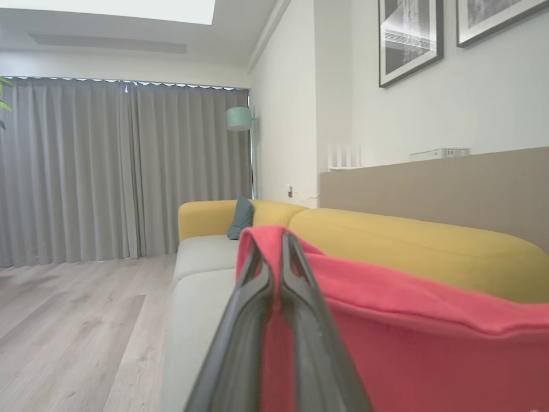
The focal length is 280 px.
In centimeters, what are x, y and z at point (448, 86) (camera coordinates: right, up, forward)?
(77.9, 53.4, 125.0)

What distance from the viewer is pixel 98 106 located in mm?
3255

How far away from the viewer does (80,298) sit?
207.9 cm

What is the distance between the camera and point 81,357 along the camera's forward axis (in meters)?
1.30

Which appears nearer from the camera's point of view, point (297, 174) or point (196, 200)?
point (297, 174)

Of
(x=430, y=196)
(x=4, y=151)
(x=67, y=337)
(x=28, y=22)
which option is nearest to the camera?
(x=430, y=196)

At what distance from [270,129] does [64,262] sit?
9.288 ft

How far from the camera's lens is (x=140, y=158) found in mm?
3404

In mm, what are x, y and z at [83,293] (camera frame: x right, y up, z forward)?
(-1557, -710, 2201)

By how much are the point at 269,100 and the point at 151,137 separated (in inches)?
60.75

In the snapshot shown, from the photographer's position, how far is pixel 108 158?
3281 mm

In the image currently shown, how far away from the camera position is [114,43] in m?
3.05

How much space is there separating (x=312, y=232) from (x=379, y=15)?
52.48 inches

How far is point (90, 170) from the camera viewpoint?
3.24 m

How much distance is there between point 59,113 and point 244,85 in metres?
2.20

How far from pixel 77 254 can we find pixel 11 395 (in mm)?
2531

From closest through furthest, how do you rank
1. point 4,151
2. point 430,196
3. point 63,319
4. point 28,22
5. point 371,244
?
1. point 371,244
2. point 430,196
3. point 63,319
4. point 28,22
5. point 4,151

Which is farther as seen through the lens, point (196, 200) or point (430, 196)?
point (196, 200)

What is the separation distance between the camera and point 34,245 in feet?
10.13

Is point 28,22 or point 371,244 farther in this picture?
point 28,22

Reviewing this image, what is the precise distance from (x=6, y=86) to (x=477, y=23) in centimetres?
424.6

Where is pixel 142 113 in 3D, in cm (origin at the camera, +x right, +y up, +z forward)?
(-159.4, 111.8, 339.9)

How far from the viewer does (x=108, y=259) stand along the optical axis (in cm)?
331.1
